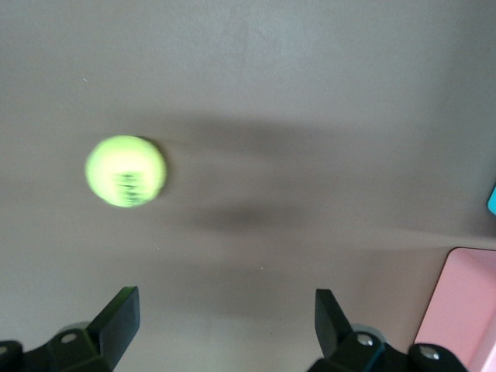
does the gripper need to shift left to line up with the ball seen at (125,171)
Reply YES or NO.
YES
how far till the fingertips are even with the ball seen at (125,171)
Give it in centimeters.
12.6 centimeters
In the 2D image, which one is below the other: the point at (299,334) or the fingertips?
the point at (299,334)
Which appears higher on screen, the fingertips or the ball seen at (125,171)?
the ball seen at (125,171)
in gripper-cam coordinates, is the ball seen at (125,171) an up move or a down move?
up
